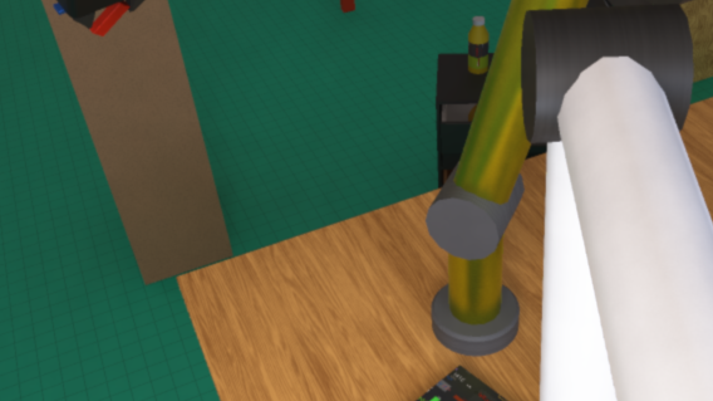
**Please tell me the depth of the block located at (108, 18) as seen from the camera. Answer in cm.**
96.0

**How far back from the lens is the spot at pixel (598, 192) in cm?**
33.7

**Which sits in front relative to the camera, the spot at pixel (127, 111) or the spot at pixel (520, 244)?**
spot at pixel (520, 244)

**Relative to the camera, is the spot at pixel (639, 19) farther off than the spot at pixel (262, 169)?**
no

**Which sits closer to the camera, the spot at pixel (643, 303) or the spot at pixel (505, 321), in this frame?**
spot at pixel (643, 303)

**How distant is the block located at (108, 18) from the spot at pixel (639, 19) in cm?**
72.6

